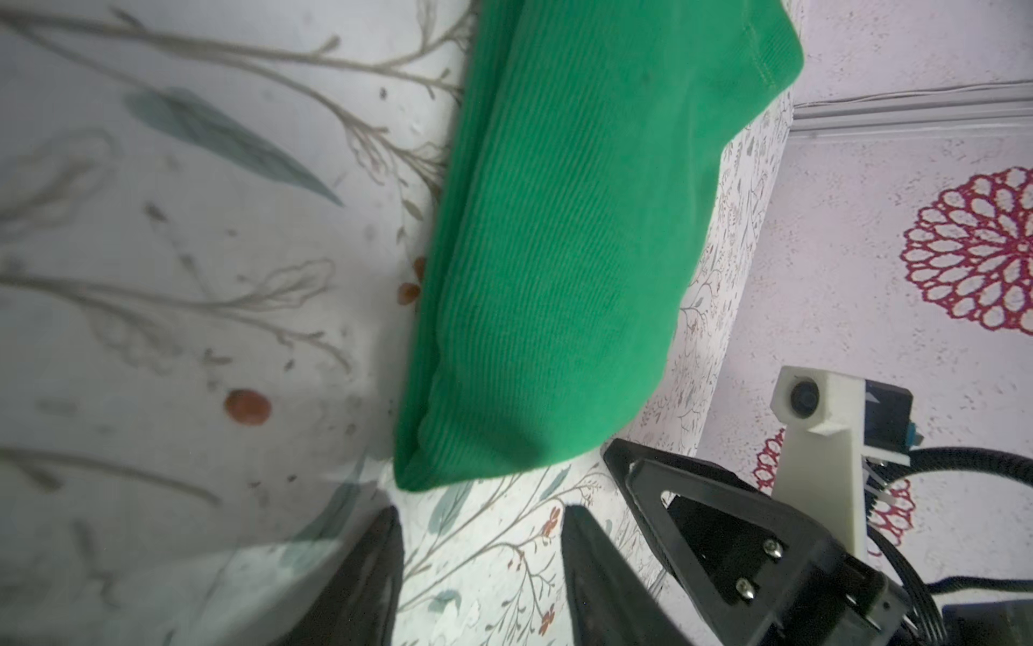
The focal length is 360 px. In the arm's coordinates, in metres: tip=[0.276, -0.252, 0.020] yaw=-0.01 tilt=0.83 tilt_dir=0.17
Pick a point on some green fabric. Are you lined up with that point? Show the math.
Green fabric: pixel (615, 90)
Where the gripper would land if lowered vertically: (433, 488)
Error right in the image ≈ 0.047 m
Error up in the image ≈ 0.100 m
Image right, in the arm's axes = (cos(yaw), sin(yaw)) = (cos(-0.01), sin(-0.01)) = (1.000, -0.010)
Image up, in the arm's axes = (-sin(yaw), cos(yaw)) = (0.010, 1.000)
Move = error right · image right + error up · image up = 0.047 · (1.000, -0.010) + 0.100 · (0.010, 1.000) = (0.048, 0.100) m
Goal = tip + move = (0.276, -0.252) + (0.048, 0.100) = (0.324, -0.152) m
Distance to move = √(0.048² + 0.100²) = 0.111 m
Lined up (within 0.02 m)? 0.111 ≥ 0.02, so no
